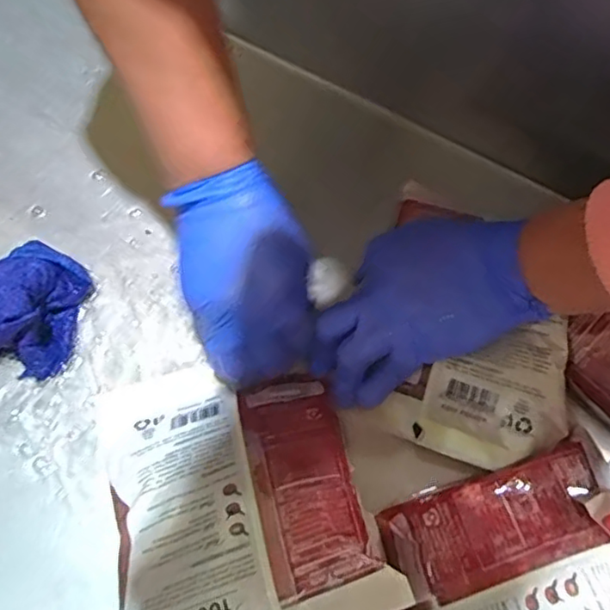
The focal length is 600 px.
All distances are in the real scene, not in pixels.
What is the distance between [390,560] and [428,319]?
135 millimetres

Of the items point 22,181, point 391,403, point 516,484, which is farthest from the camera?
point 22,181

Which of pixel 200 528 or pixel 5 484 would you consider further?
pixel 5 484

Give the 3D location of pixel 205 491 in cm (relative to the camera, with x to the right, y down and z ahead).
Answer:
(-5.3, 10.0, 34.2)

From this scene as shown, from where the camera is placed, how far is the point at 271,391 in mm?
382

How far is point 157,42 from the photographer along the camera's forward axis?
29.2 centimetres

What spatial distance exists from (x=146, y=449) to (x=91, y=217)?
0.184m

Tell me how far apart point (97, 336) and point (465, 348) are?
9.49 inches

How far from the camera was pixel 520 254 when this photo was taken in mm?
318

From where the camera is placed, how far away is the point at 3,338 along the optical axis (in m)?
0.375

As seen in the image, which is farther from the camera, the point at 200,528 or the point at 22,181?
the point at 22,181

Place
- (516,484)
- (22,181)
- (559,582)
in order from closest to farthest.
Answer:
(559,582), (516,484), (22,181)

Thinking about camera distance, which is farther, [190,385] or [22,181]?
[22,181]

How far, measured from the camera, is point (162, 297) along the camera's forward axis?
16.70 inches

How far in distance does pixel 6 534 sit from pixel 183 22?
30.1cm

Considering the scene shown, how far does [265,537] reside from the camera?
322 mm

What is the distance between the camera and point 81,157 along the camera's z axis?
47.5 cm

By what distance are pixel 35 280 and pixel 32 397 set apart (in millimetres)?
75

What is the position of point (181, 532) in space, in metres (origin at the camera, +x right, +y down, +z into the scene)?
(-0.064, 0.119, 0.334)

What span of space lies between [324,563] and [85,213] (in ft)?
0.976

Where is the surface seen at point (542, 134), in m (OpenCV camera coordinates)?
(0.185, -0.133, 0.446)

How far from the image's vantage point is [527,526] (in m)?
0.320

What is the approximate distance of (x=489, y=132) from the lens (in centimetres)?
46.6
